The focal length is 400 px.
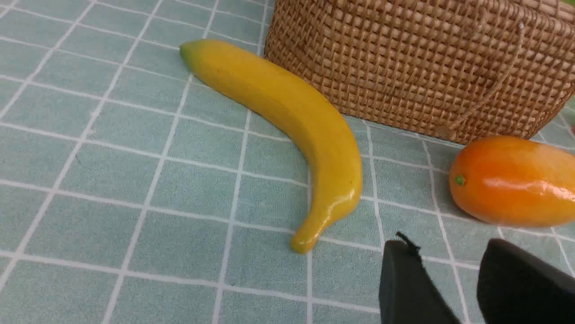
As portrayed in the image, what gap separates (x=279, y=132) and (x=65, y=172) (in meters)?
0.146

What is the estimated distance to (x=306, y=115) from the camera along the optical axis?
11.19 inches

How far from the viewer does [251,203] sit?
25.3 centimetres

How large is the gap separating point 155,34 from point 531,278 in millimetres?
341

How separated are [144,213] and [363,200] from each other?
0.474 ft

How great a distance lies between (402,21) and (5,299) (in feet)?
0.881

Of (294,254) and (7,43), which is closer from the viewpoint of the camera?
(294,254)

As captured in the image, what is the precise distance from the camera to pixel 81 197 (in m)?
0.222

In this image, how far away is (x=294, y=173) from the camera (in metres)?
0.283

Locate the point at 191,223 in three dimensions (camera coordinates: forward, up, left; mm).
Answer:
(230, -32, 57)

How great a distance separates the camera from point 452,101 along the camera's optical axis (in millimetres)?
313

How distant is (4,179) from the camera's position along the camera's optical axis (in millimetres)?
216

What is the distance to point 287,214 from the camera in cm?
25.6

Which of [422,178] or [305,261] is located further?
[422,178]

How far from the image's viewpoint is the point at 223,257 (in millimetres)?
222

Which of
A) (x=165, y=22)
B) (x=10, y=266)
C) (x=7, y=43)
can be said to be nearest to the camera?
(x=10, y=266)

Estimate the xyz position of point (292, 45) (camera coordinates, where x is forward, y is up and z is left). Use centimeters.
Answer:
(32.0, 9.6, -0.2)

